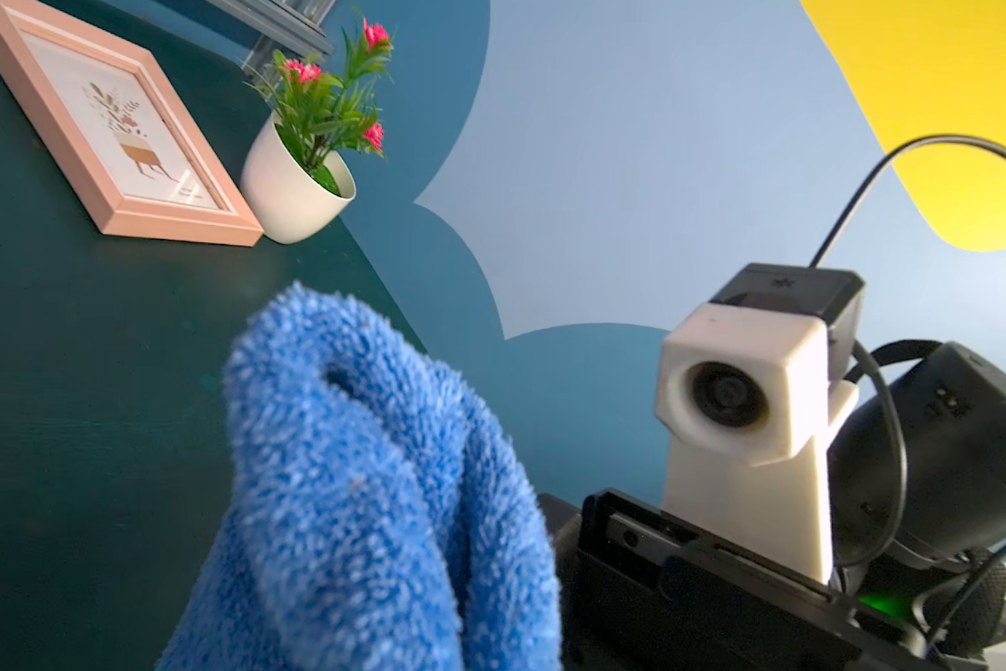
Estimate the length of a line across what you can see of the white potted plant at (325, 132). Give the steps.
Actual size ≈ 9.7 cm
Edge pixels: (265, 124), (382, 140)
Size in the image = sqrt((382 - 265)^2 + (140 - 124)^2) = 118 px
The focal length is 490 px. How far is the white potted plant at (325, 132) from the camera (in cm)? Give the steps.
Depth = focal length * actual size / size in the image = 490 * 9.7 / 118 = 40.3 cm
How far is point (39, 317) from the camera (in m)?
0.266
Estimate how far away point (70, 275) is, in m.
0.291
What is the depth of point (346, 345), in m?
0.065
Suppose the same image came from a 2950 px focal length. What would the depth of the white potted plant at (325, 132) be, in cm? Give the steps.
Depth = focal length * actual size / size in the image = 2950 * 9.7 / 118 = 242.5 cm
